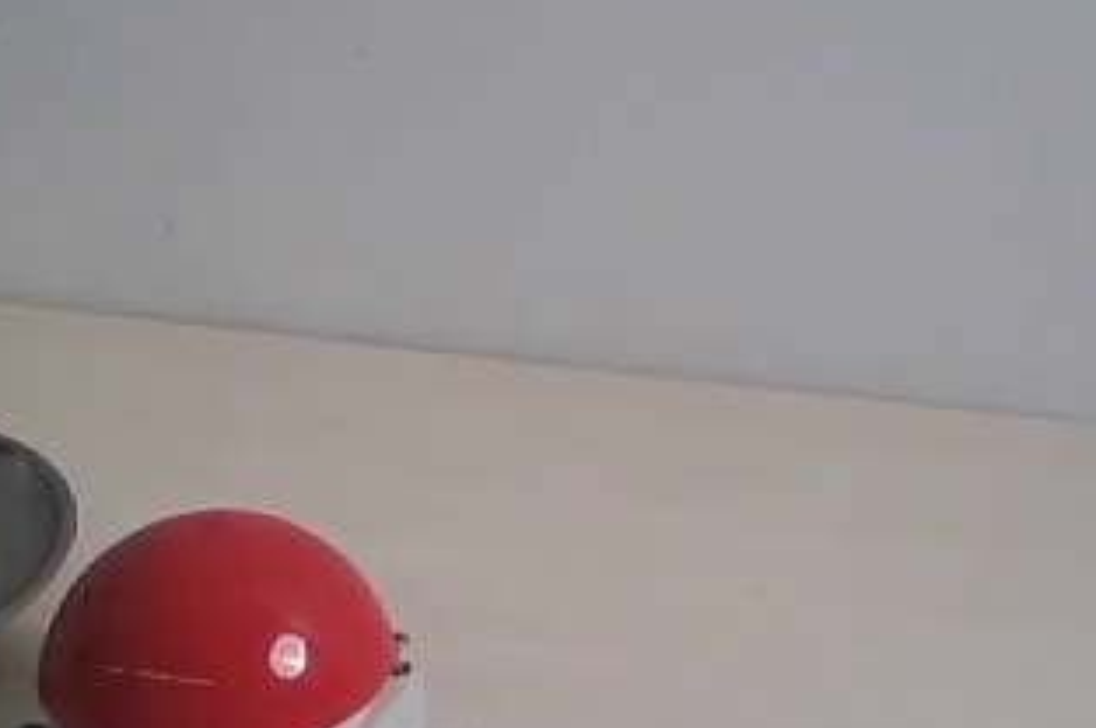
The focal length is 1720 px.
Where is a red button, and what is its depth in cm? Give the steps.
Pixel: (222, 635)
Endpoints: (50, 635), (393, 635)
Apparent span = 393 - 50 = 343 px
Actual span ≈ 8.8 cm
Depth = focal length · actual span / apparent span = 1720 · 8.8 / 343 = 44.1 cm
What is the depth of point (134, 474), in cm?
65.4
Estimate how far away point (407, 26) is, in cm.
69.8
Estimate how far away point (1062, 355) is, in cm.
67.7
